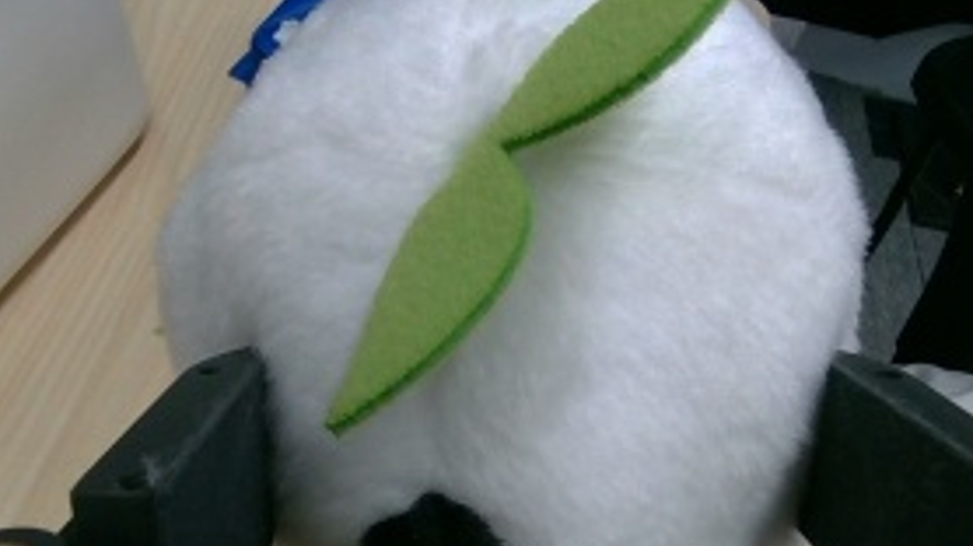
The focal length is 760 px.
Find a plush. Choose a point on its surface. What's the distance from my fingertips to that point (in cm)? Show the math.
Where the fingertips would meet: at (533, 393), depth ≈ 11.4 cm
Plush: at (537, 544), depth ≈ 8.3 cm
Forward = object depth - fingertip depth = 8.3 - 11.4 = -3.1 cm
Right of the fingertips ≈ -0.2 cm
Down from the fingertips ≈ 1.4 cm
Total distance = sqrt(forward^2 + right^2 + down^2) = sqrt((-3.1)^2 + (-0.2)^2 + 1.4^2) = 3.4 cm
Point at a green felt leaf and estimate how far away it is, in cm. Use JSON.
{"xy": [460, 250], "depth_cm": 8.0}
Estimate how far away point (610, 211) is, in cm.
8.5
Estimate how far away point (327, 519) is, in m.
0.090
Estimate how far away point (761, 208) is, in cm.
8.7
